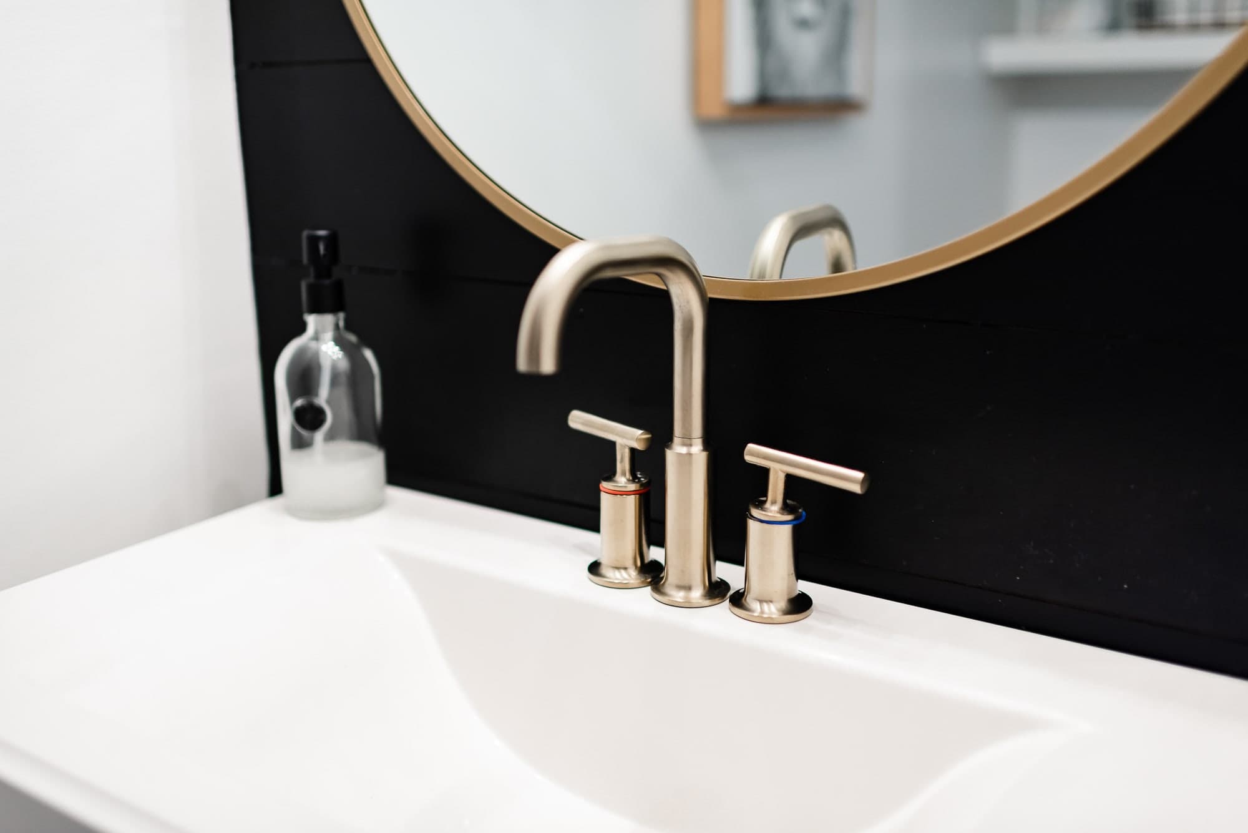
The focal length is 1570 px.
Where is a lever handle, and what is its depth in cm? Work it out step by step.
Location: (621, 508)
Edge pixels: (610, 420), (630, 586)
Size in pixels = sqrt((630 - 610)^2 + (586 - 420)^2) = 167 px
Actual size: about 10.4 cm
Distance from the camera = focal length * actual size / size in pixels = 1570 * 10.4 / 167 = 97.8 cm
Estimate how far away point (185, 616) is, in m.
0.978
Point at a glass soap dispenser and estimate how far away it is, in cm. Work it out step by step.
Location: (327, 402)
Edge pixels: (319, 229), (334, 516)
Size in pixels = sqrt((334 - 319)^2 + (516 - 229)^2) = 287 px
Actual size: about 20.1 cm
Distance from the camera = focal length * actual size / size in pixels = 1570 * 20.1 / 287 = 110.0 cm
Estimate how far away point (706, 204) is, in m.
0.962
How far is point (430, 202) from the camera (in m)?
1.082
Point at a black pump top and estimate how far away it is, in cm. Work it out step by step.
Location: (322, 272)
Edge pixels: (318, 228), (324, 312)
Size in pixels = sqrt((324 - 318)^2 + (312 - 228)^2) = 84 px
Actual size: about 5.7 cm
Distance from the camera = focal length * actual size / size in pixels = 1570 * 5.7 / 84 = 106.5 cm
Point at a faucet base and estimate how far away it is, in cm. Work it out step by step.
Location: (771, 609)
Edge pixels: (727, 605), (811, 609)
Size in pixels = sqrt((811 - 727)^2 + (609 - 605)^2) = 84 px
Actual size: about 5.0 cm
Distance from the camera = focal length * actual size / size in pixels = 1570 * 5.0 / 84 = 93.5 cm
